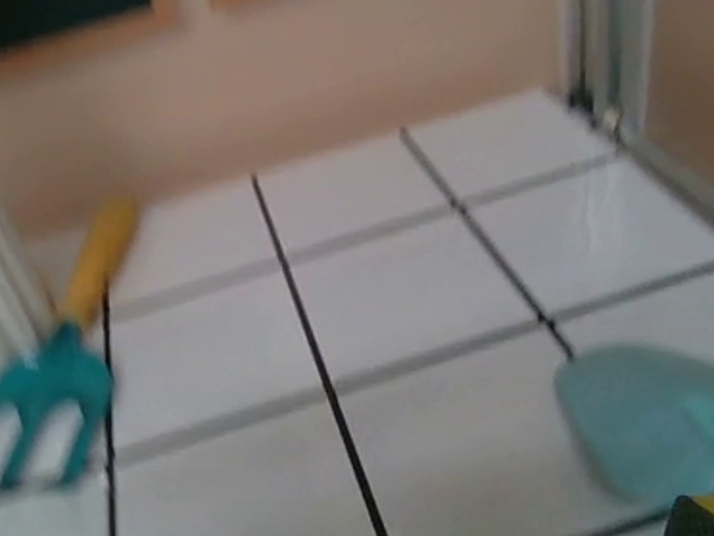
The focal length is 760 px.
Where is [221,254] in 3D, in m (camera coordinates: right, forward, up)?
(-0.077, 0.424, 0.008)

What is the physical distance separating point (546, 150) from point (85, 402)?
289 millimetres

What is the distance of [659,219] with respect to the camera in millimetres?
384

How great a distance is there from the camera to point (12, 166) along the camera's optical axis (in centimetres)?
46.0

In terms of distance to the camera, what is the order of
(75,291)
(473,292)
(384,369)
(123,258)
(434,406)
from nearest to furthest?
(434,406), (384,369), (473,292), (75,291), (123,258)

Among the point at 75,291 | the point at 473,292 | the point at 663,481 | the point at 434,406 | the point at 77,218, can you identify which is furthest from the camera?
the point at 77,218

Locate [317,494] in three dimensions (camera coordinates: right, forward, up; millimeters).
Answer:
(-15, 290, -86)

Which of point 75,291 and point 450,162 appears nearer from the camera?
point 75,291

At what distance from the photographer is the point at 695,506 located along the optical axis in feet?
0.295

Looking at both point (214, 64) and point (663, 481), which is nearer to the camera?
point (663, 481)

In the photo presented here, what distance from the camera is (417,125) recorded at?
1.636 ft

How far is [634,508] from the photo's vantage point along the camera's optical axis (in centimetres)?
26.8

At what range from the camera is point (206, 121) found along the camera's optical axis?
0.481 metres

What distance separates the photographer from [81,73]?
0.443 m

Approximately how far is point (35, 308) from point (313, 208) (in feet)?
0.544

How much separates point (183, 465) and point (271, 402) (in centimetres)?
4.6

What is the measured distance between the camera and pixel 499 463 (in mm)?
289

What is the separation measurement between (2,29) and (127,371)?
0.217 m

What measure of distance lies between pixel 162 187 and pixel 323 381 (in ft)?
0.728

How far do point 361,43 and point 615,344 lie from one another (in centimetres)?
25.5

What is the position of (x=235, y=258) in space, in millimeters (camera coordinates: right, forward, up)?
(-68, 418, 5)

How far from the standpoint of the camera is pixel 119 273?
42.4cm

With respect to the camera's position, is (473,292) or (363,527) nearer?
(363,527)
